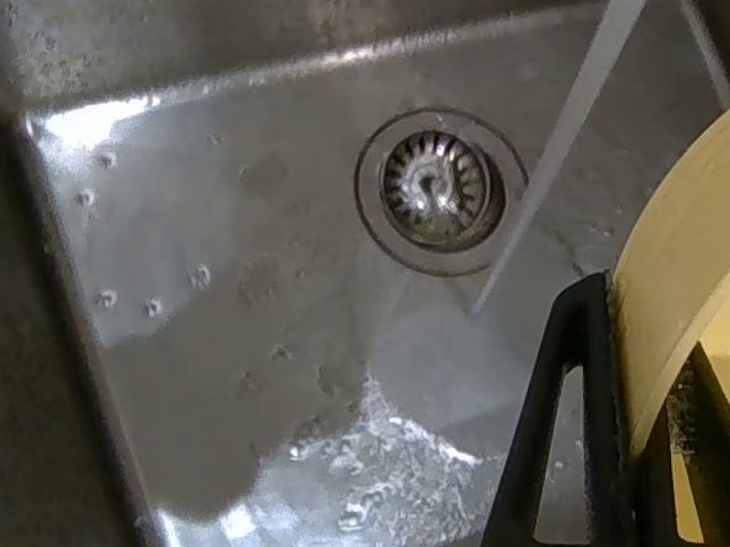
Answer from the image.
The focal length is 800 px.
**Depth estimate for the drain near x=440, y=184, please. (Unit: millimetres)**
about 540 mm

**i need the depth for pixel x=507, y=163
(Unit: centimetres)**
about 54.6 cm

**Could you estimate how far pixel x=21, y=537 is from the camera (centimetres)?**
about 32.4 cm

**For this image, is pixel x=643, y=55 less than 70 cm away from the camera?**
yes

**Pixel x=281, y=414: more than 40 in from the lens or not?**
no

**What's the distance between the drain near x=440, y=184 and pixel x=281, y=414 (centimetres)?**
about 18.2 cm

